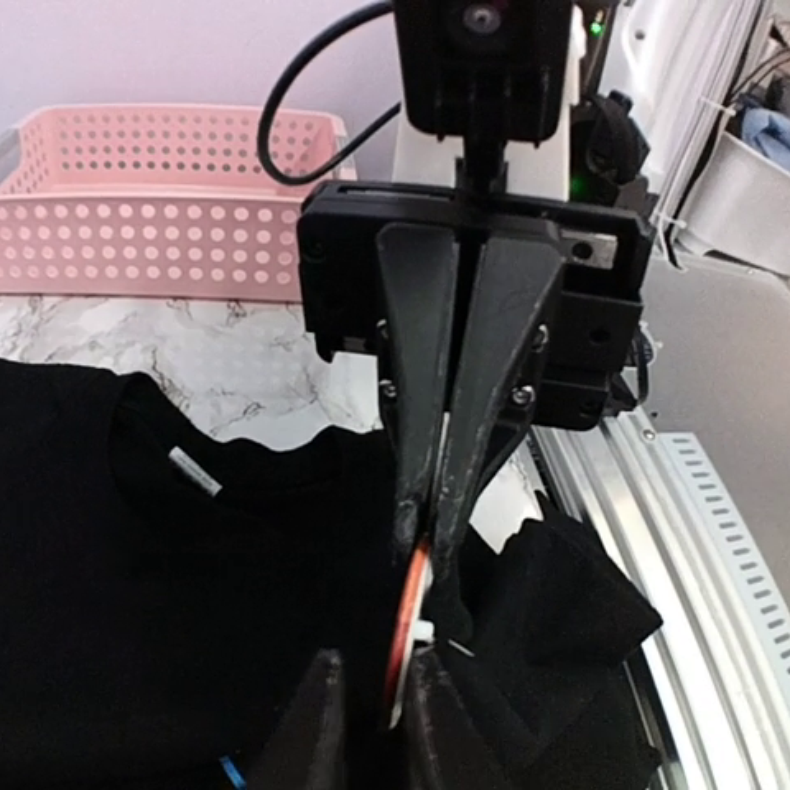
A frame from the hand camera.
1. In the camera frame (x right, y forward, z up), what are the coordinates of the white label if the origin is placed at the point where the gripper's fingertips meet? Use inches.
(-3.8, 6.7, 0.7)
